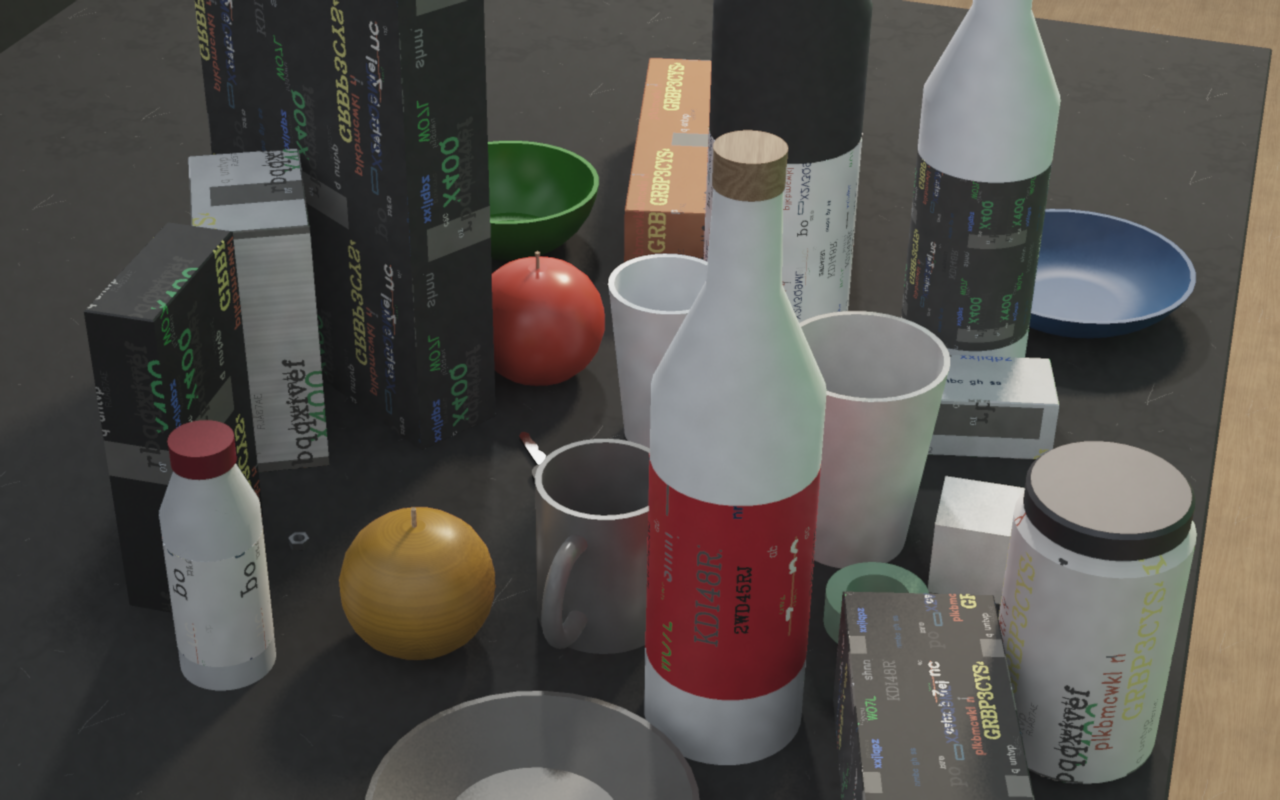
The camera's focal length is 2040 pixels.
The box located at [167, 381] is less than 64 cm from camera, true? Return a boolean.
false
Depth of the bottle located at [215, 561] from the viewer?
about 95.0 cm
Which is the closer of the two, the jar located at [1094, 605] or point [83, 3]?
the jar located at [1094, 605]
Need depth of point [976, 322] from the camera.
about 117.9 cm
